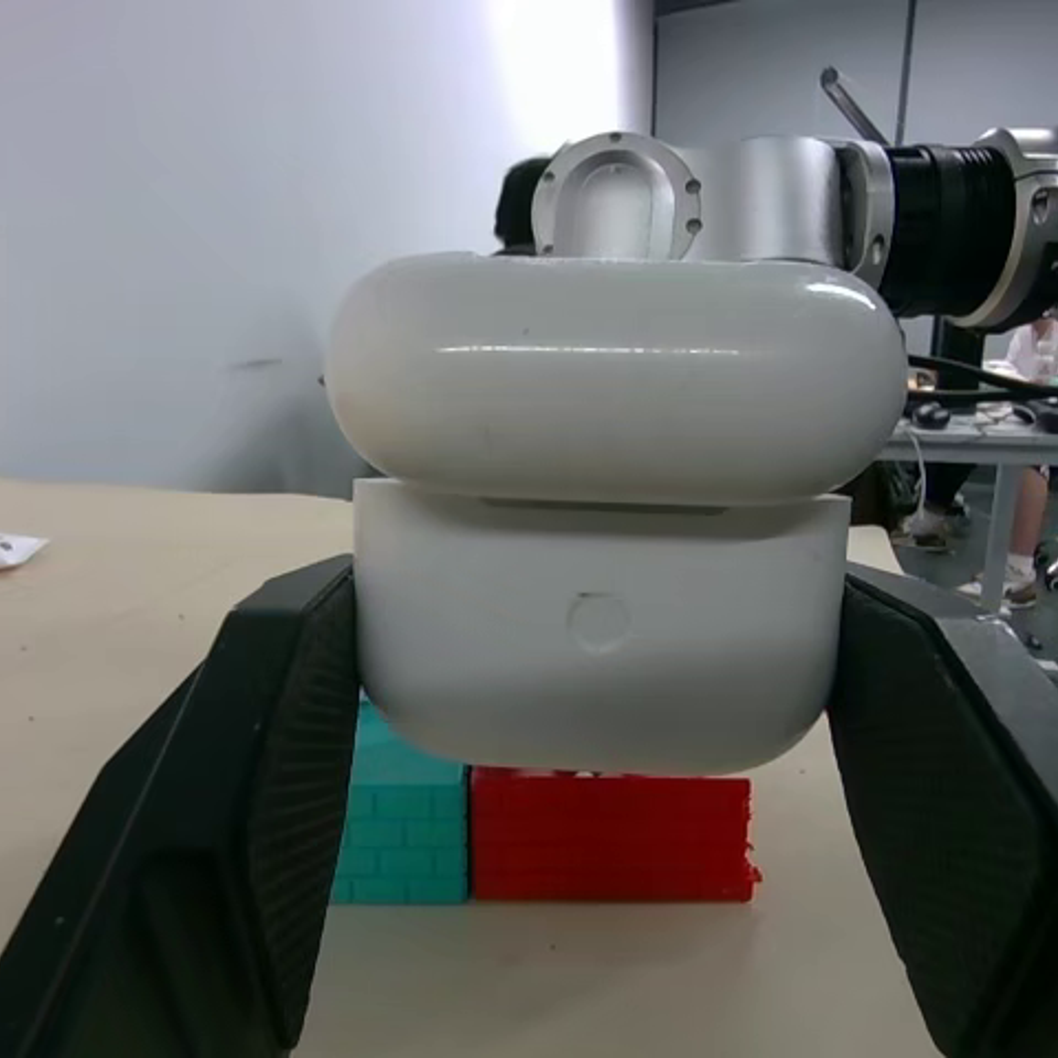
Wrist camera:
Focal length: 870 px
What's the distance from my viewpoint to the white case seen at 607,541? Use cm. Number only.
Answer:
8.3
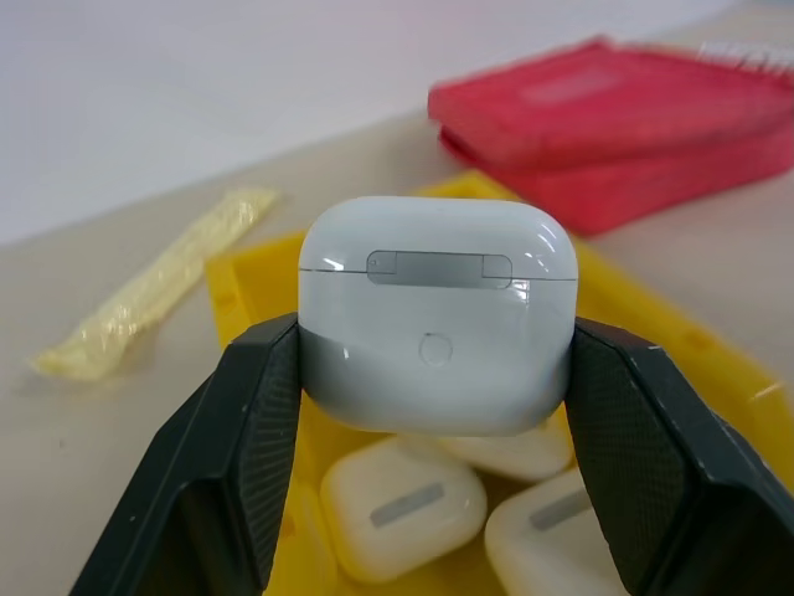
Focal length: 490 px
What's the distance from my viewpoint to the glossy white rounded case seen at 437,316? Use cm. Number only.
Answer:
8.8
